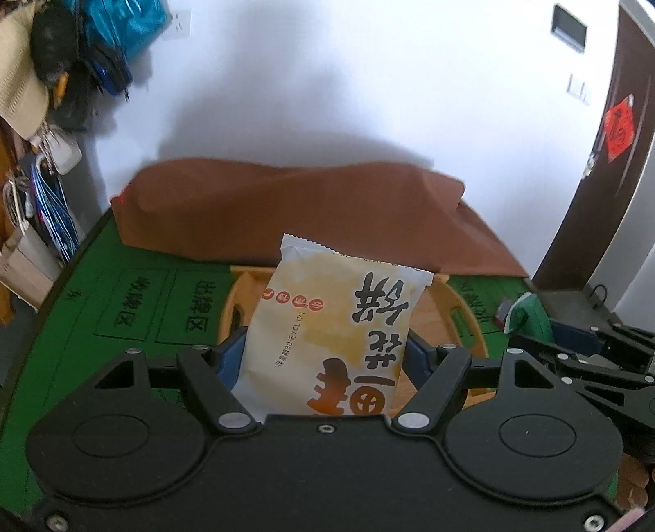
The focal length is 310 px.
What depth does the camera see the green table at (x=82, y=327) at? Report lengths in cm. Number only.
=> 36.0
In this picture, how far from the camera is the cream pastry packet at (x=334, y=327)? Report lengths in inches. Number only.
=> 5.4
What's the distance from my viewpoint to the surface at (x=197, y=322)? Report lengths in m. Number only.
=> 0.420
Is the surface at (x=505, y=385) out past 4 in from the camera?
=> No
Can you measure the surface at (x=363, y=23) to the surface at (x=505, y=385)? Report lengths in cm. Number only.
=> 95.1
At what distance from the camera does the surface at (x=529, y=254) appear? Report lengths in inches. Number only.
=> 51.8
